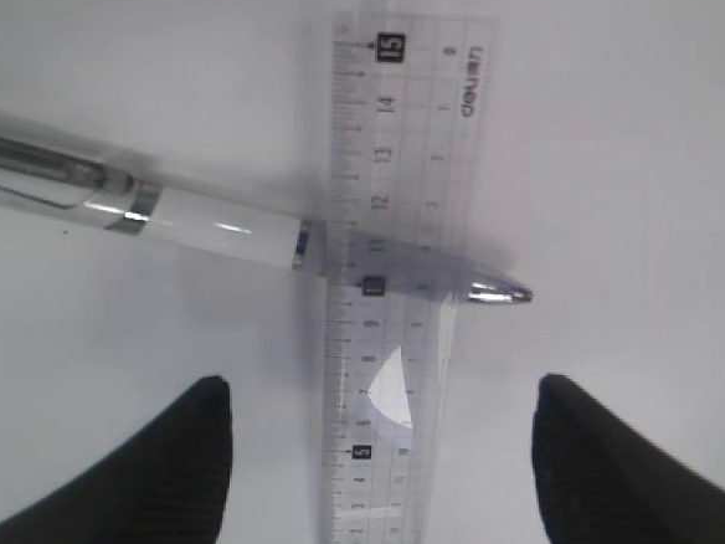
Taking depth into account, the spot at pixel [659, 215] and the white pen at pixel [210, 220] are 10.1 cm apart.
From the look of it, the white pen at pixel [210, 220] is 12.7 cm from the camera.
The spot at pixel [502, 525] appears at a camera distance of 17.9 cm.
